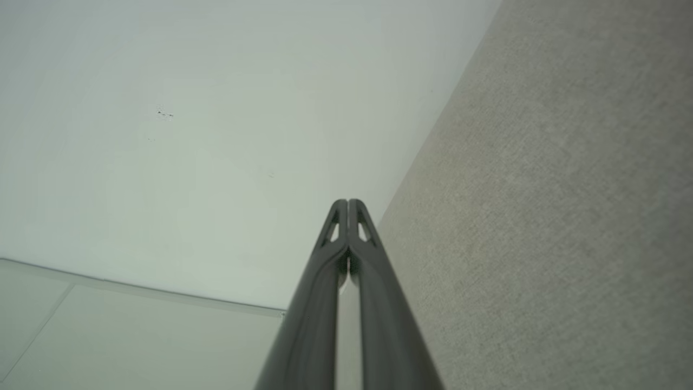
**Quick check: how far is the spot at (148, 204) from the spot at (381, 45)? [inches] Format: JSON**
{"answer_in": 28.3}

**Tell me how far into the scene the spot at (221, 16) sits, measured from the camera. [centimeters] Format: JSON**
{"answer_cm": 48.1}

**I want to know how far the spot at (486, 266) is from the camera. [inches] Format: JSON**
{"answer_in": 8.1}

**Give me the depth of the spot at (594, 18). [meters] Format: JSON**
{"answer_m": 0.165}

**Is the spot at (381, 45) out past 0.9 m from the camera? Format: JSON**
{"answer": false}

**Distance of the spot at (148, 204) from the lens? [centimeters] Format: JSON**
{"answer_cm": 71.3}

